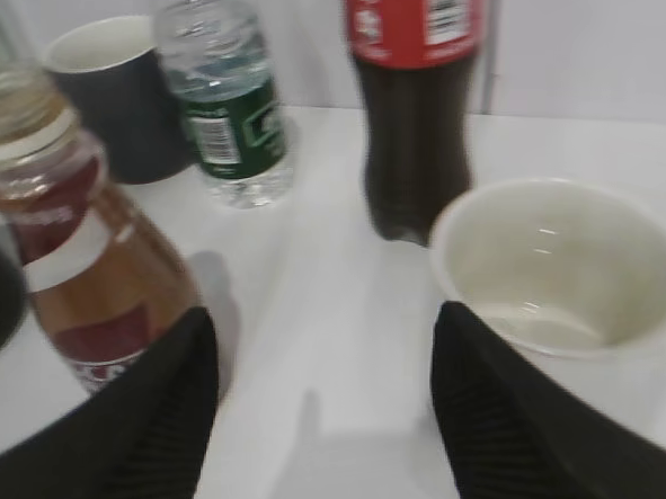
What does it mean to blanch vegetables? Boil them briefly, then cool them in ice water.
How far is the surface at (550,371) located from the white cup at pixel (555,266) in millimetres? Approx. 82 mm.
How far is the surface at (514,324) from where the picture was taken in millimetres? Approx. 250 mm.
Tell me if the white cup at pixel (555,266) is nearer to the camera than 100 mm. Answer yes or no. No.
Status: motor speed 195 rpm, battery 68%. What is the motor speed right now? The motor speed is 195 rpm.
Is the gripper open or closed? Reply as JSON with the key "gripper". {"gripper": "open"}
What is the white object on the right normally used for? Holding drinks
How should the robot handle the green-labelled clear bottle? Grip it gently so it isn't crushed.
